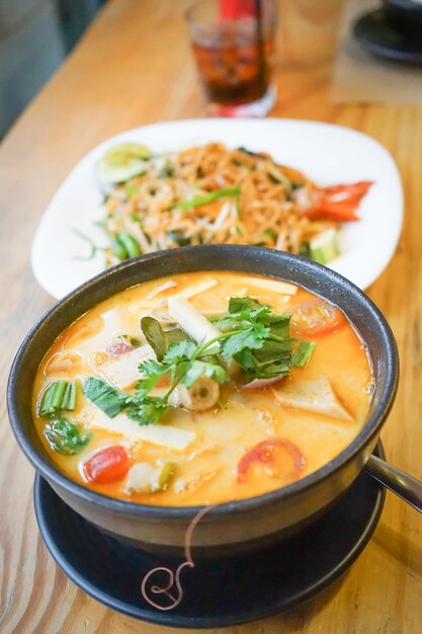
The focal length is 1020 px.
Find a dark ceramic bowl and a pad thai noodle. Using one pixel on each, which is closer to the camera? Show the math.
Dark ceramic bowl: pixel (235, 512), depth: about 41.6 cm
Pad thai noodle: pixel (219, 202), depth: about 72.3 cm
Compare the depths: 41.6 < 72.3
Closer: dark ceramic bowl
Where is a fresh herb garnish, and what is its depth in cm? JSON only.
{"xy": [205, 358], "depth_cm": 47.0}
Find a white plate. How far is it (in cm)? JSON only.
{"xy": [250, 134], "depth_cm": 78.5}
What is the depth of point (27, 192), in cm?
78.8
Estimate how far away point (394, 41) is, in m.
0.913
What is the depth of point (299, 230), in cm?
69.4
